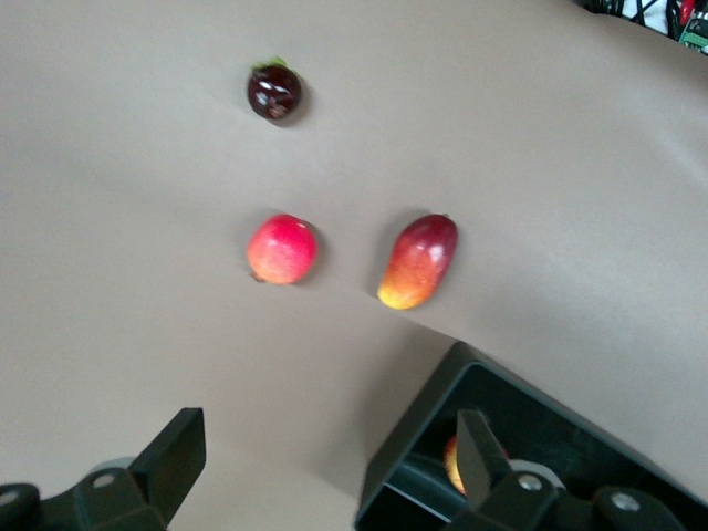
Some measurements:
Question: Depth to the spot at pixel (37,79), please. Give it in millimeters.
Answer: 525 millimeters

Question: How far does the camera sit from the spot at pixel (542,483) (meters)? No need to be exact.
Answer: 0.10 meters

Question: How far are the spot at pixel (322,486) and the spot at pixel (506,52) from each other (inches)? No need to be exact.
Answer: 23 inches

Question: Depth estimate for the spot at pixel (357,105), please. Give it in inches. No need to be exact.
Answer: 20 inches

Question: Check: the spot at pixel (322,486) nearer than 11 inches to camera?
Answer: No

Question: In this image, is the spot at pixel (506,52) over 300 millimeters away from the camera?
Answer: Yes

